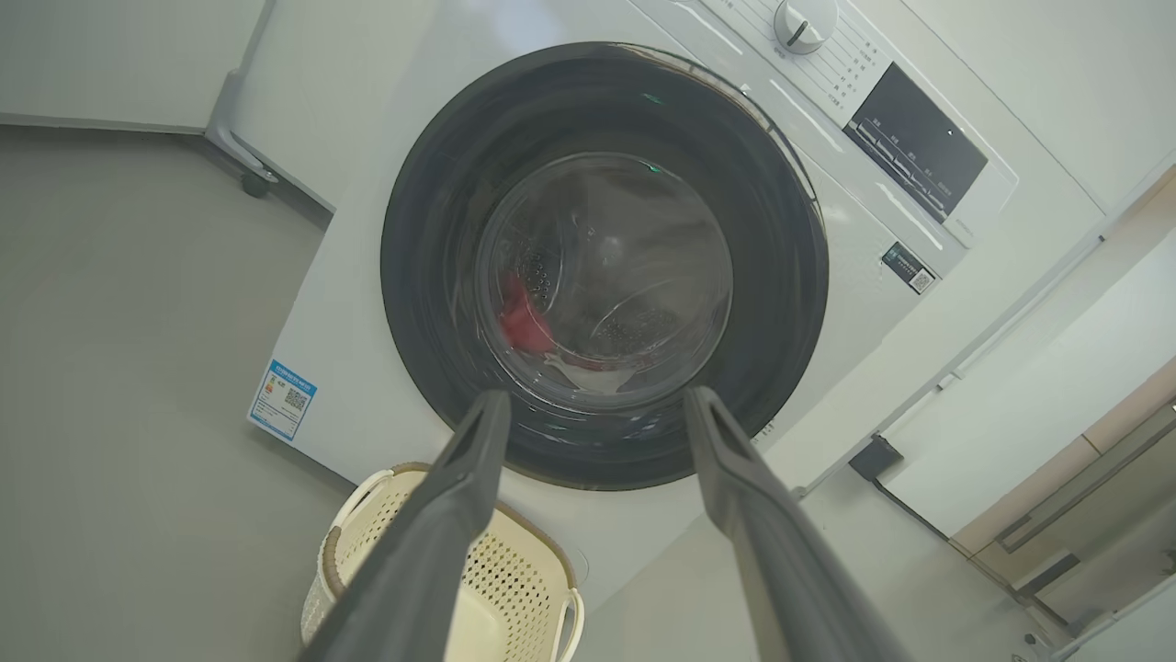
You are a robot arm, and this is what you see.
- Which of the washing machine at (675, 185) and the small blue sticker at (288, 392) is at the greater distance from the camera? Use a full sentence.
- Depth comparison of the washing machine at (675, 185) and the small blue sticker at (288, 392): the farther is the small blue sticker.
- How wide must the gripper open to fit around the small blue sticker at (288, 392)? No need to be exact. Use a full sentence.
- A grasp on the small blue sticker at (288, 392) requires a jaw opening of about 6 centimetres.
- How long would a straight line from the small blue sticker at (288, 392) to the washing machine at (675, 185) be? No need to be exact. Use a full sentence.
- The distance separating the small blue sticker at (288, 392) and the washing machine at (675, 185) is roughly 53 centimetres.
